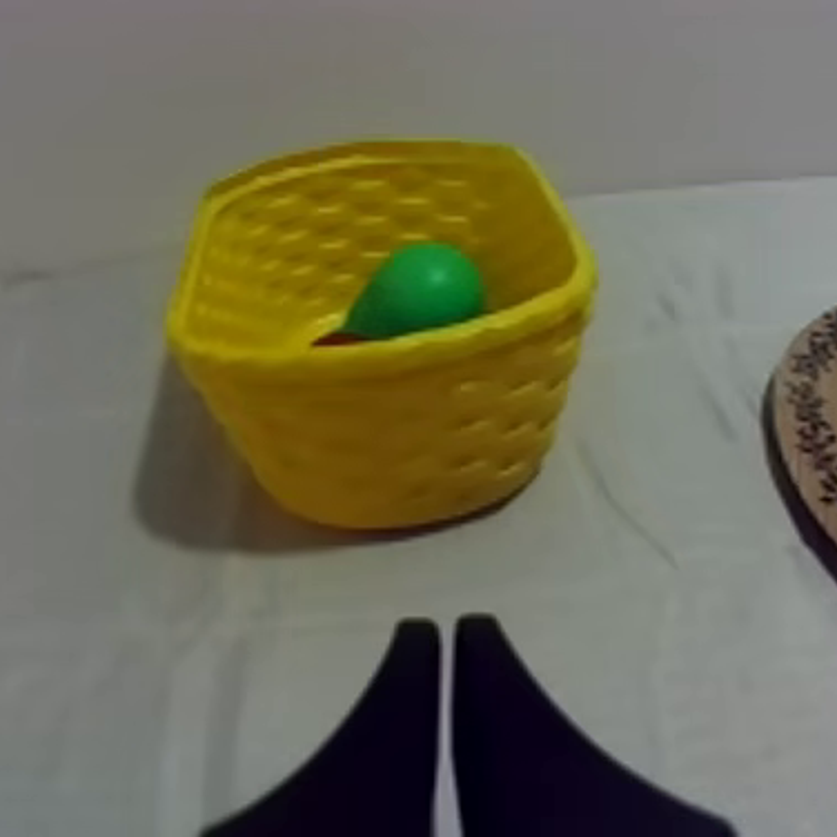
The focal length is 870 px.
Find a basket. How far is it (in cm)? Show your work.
Location: (390, 410)
Edge pixels: (165, 335), (584, 335)
Span in pixels = 584 − 165 = 419 px
Physical span ≈ 16.9 cm
Depth = focal length × physical span / span in pixels = 870 × 16.9 / 419 = 35.1 cm
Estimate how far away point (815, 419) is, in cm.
39.7
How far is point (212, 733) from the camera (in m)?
0.311
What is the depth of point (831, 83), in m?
0.612
